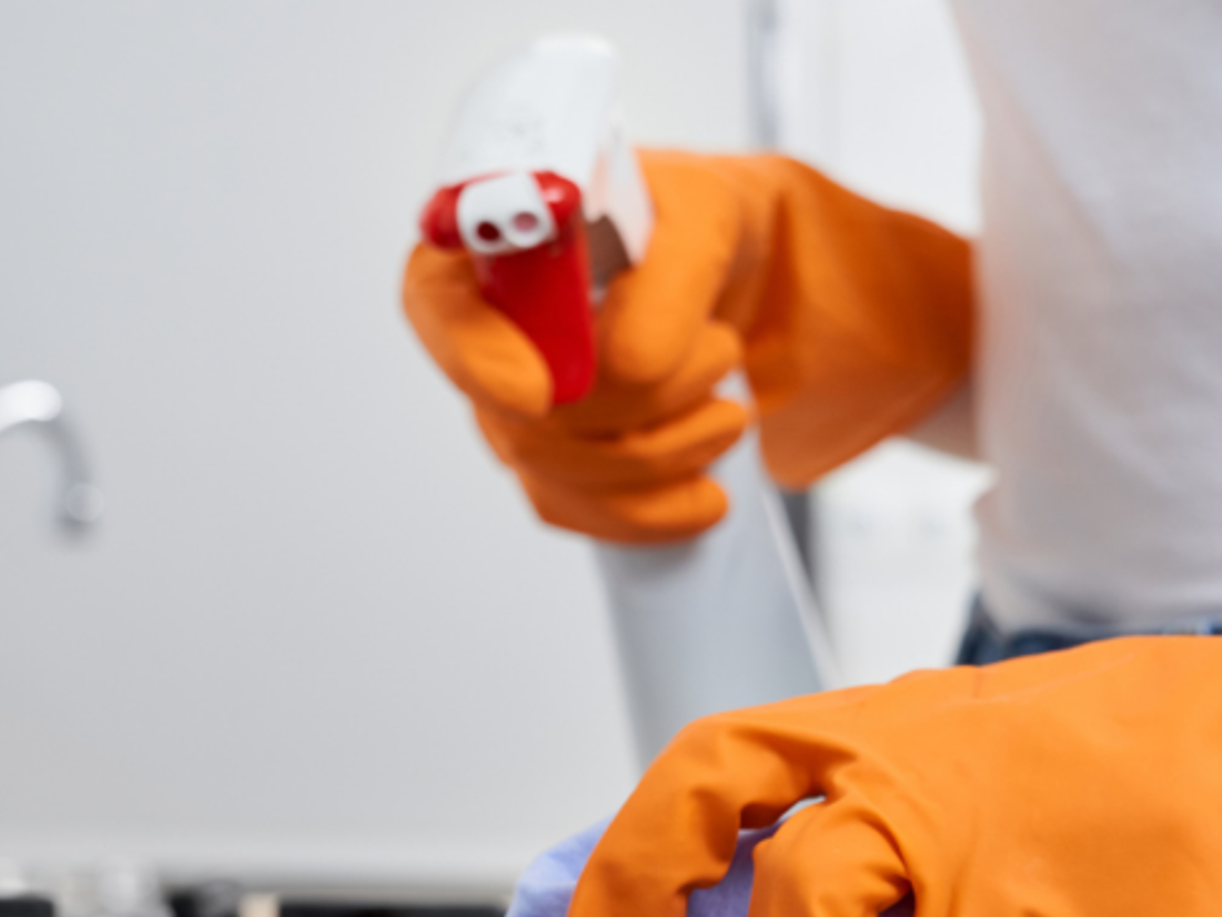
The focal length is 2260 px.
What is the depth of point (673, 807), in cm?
47.0
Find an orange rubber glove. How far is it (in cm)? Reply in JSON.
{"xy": [706, 318], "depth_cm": 73.6}
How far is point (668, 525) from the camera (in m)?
0.74
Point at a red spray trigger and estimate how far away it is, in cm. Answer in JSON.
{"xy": [525, 260], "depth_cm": 62.1}
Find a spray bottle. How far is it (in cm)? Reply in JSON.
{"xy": [555, 285], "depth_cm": 62.6}
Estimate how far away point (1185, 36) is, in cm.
67.0
